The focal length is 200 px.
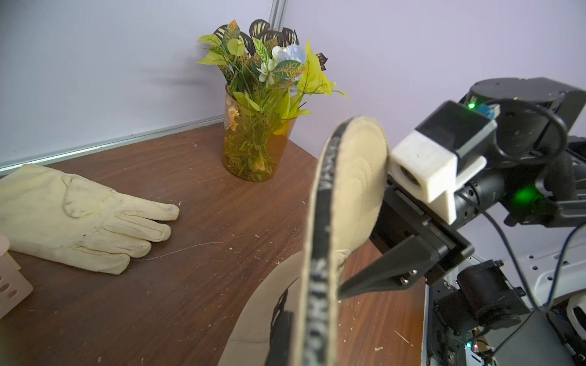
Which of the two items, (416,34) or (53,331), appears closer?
(53,331)

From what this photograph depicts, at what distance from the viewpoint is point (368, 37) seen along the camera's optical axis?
1.717 ft

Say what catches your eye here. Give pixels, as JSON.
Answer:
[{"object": "black lettered sweatband", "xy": [320, 253]}]

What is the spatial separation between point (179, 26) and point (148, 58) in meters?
0.09

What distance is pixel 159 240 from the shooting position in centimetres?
32.4

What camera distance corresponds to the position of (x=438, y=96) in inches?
19.60

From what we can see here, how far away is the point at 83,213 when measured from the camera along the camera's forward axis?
12.19 inches

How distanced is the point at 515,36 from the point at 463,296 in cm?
48.2

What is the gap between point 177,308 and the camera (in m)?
0.28

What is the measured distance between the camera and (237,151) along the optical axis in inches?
18.58

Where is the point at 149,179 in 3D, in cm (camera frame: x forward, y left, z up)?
(40.4, 28.4, 3.5)

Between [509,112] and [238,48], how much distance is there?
39.0 cm

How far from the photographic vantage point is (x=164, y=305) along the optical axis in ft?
0.92

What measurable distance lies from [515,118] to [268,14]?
645mm

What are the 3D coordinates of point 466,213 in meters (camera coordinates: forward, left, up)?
(0.191, -0.160, -0.012)

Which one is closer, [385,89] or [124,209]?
[124,209]

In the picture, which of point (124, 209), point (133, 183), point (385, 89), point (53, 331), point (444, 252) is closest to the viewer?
point (444, 252)

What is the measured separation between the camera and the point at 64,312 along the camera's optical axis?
0.790 ft
